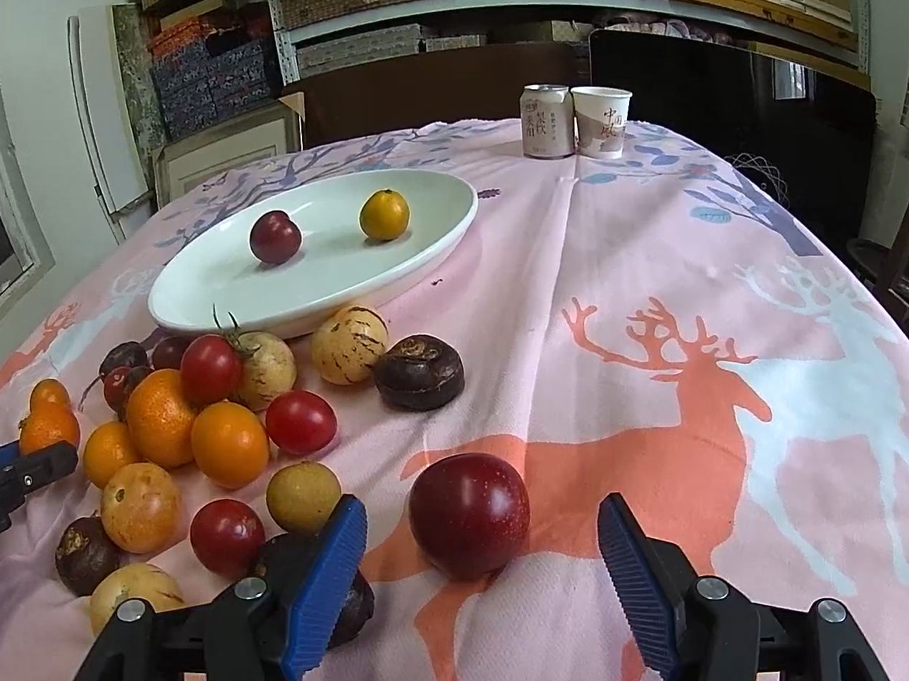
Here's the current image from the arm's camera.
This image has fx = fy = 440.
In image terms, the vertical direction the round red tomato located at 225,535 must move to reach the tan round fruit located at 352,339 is up.
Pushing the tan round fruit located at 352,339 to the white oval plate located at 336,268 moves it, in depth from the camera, farther
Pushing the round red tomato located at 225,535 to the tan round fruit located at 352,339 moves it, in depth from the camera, farther
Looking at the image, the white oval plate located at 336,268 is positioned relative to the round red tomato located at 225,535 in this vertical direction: up.
